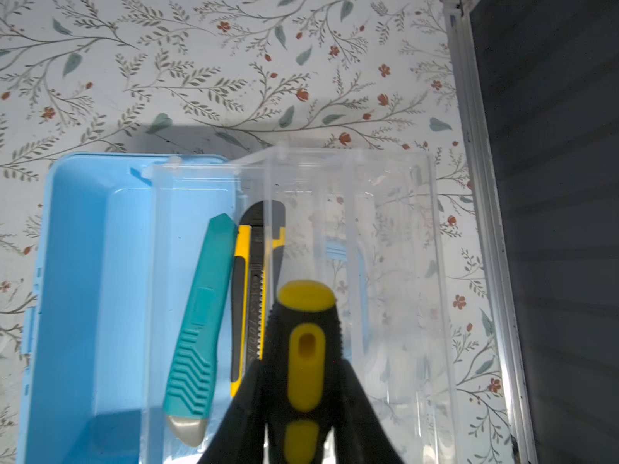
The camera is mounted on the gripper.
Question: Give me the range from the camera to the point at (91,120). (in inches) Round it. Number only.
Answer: 11

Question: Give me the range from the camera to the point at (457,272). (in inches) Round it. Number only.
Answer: 13

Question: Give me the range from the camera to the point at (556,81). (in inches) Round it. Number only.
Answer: 12

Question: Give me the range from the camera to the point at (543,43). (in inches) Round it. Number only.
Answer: 13

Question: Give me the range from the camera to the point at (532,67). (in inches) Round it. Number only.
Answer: 13

